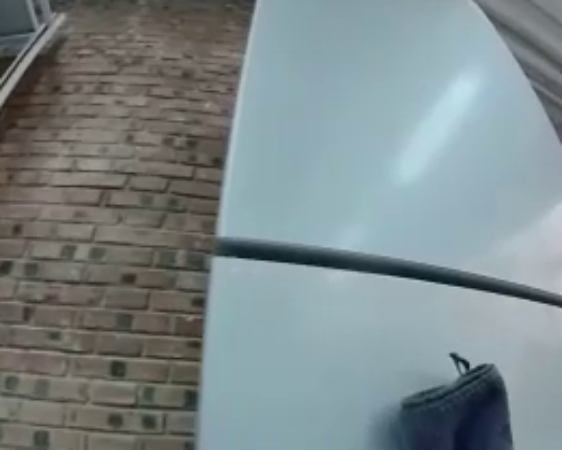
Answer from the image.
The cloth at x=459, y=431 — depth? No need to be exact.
13 centimetres.
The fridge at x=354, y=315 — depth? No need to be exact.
20 centimetres.
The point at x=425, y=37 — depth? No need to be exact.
46 centimetres.
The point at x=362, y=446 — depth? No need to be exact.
15 centimetres.
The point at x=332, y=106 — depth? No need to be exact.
30 centimetres.
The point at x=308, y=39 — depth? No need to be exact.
36 centimetres.
